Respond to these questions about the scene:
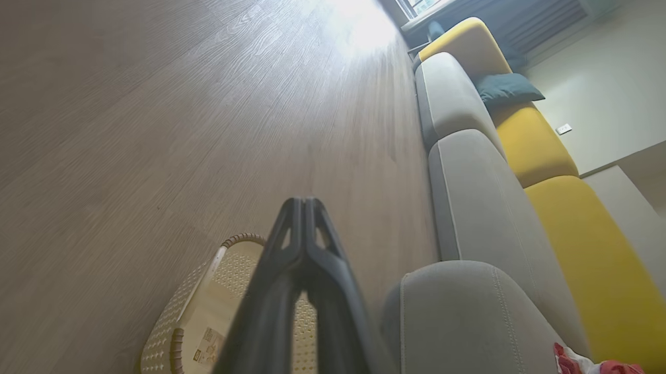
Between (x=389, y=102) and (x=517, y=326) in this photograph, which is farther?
(x=389, y=102)

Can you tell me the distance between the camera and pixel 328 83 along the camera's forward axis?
1.329 meters

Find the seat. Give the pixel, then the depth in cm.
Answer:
(474, 335), 65.0 cm

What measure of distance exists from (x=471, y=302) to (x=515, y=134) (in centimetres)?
196.3

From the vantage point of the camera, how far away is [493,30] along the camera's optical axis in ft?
10.983

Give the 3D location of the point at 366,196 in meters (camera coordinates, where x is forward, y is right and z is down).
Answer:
(1.157, 0.115, 0.034)

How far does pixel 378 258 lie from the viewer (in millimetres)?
1042

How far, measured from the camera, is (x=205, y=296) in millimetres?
528

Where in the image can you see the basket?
(189, 330)

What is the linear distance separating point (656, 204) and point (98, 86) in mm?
2846

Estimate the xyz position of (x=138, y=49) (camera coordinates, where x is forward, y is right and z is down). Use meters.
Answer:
(0.642, -0.416, -0.294)

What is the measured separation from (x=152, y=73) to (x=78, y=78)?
153mm

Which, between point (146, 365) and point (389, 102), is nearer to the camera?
point (146, 365)

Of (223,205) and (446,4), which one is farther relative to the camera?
(446,4)

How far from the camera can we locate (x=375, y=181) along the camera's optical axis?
1.271m

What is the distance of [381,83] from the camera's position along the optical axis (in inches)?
76.60

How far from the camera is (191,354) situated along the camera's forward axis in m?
0.477

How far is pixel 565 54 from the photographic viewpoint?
302.8 centimetres

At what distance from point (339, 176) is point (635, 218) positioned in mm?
1756
